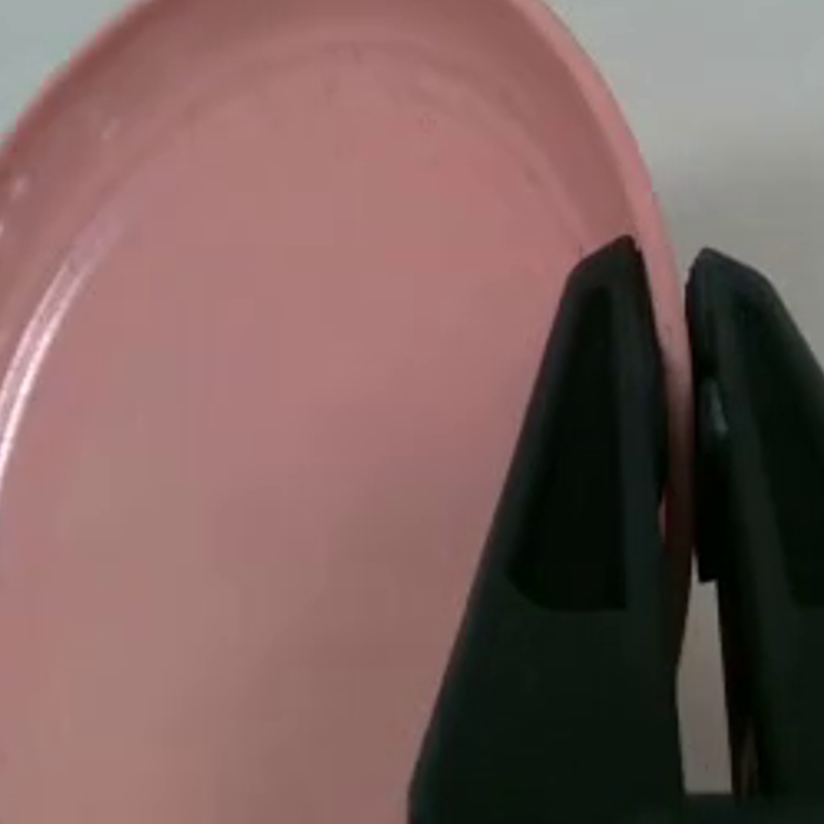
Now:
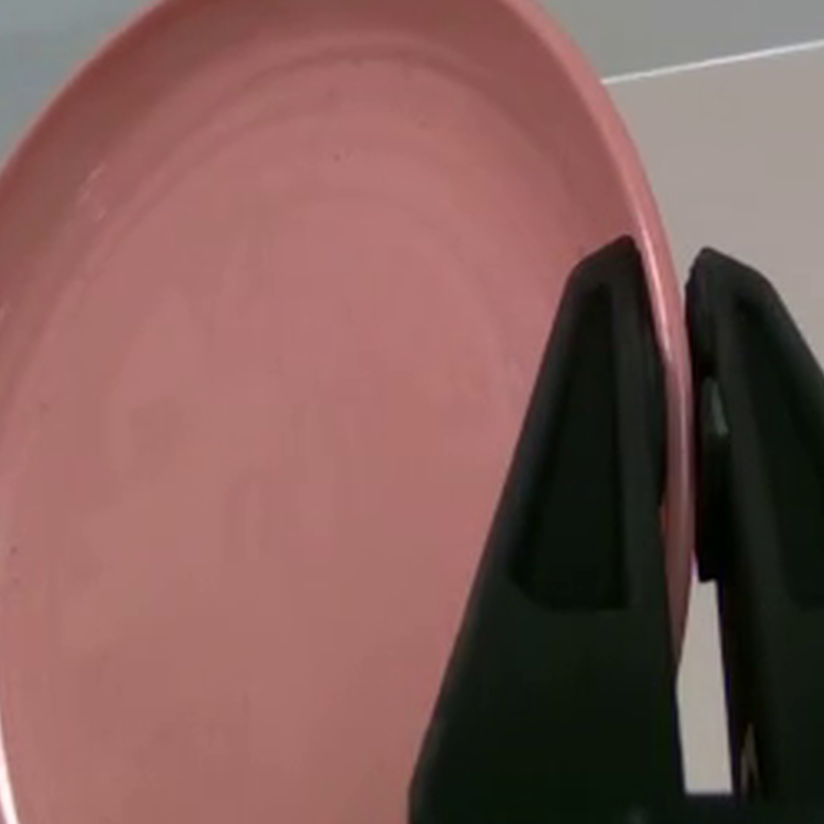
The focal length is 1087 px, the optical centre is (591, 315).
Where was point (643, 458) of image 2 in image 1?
on the gripper
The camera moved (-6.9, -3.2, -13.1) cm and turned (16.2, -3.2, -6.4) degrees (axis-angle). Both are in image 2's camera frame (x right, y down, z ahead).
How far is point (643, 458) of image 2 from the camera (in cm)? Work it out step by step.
Match in image 1: it moves with the camera, so can't triangulate
Depth by eye ≈ 8.9 cm
